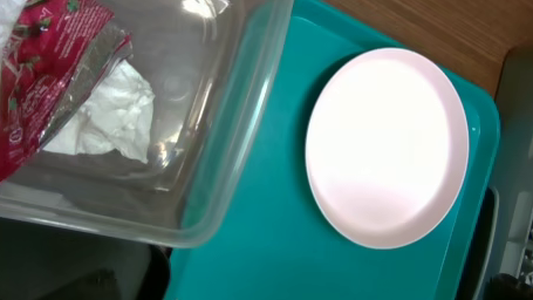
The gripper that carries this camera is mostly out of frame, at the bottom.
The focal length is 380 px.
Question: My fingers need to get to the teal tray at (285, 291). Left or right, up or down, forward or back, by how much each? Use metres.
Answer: left by 0.02; down by 0.19; forward by 0.18

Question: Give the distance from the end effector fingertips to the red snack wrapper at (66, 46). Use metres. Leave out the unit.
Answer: 0.20

